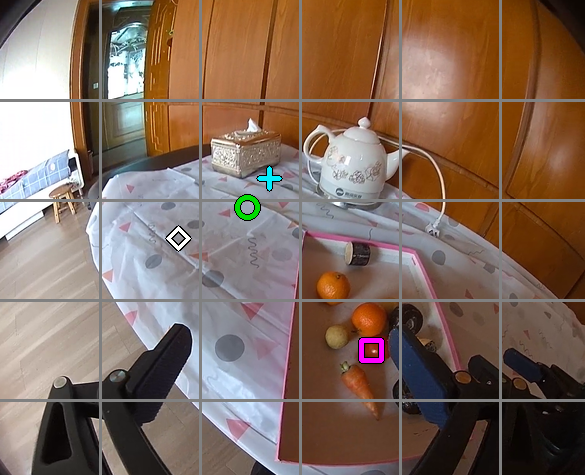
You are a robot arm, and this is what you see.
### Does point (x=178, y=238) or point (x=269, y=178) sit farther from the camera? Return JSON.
{"value": "point (x=269, y=178)"}

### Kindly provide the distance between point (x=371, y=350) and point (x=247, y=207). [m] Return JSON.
{"value_m": 0.33}

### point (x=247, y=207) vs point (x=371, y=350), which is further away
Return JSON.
{"value": "point (x=247, y=207)"}

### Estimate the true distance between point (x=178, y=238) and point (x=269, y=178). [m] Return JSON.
{"value_m": 0.30}

